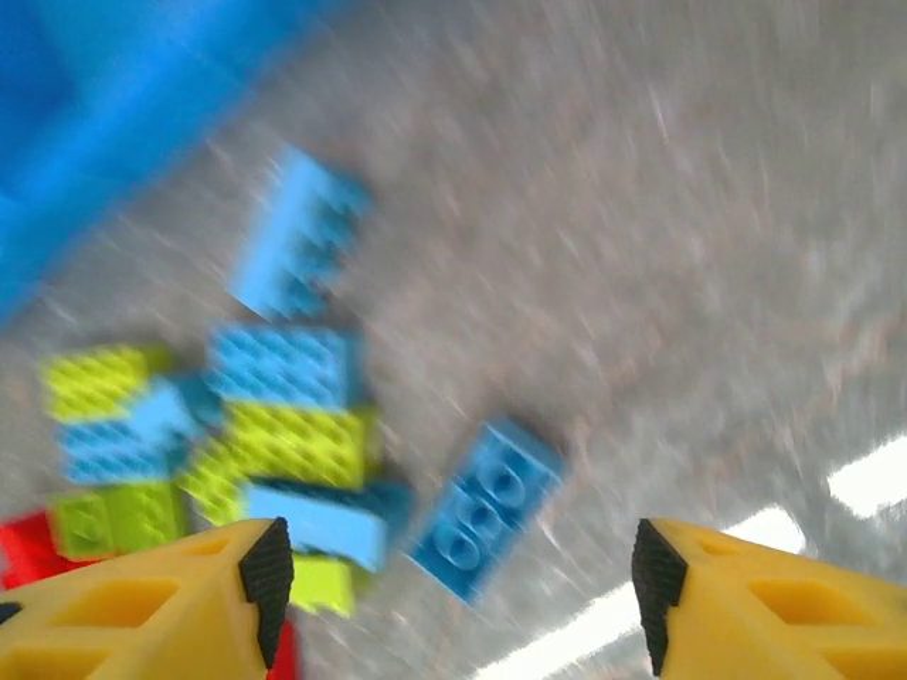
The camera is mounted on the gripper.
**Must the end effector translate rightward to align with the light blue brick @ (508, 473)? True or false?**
true

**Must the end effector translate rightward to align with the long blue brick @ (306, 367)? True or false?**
false

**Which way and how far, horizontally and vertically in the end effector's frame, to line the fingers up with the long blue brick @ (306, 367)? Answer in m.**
To center the long blue brick @ (306, 367) on the tool axis, the gripper moves 0.063 m left and 0.039 m down.

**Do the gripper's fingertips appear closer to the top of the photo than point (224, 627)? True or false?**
True.

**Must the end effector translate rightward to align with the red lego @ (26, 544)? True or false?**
false

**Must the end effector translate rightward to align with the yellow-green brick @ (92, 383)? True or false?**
false

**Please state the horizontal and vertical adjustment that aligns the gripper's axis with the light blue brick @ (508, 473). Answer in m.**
In the tool frame, pointing the fingers straight at the light blue brick @ (508, 473) calls for a shift of 0.017 m right and 0.060 m down.

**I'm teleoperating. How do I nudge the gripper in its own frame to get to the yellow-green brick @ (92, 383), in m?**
The gripper should go 0.181 m left, 0.067 m down and 0.164 m forward.

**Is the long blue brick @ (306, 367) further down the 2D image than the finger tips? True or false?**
False.

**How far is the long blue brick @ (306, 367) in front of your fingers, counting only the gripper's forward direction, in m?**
0.130 m along the approach axis.

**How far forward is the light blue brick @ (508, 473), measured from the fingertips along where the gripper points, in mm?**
90 mm along the approach axis.

